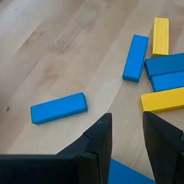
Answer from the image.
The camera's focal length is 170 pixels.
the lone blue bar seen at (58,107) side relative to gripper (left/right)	Left.
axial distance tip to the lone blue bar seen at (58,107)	10.6 centimeters.
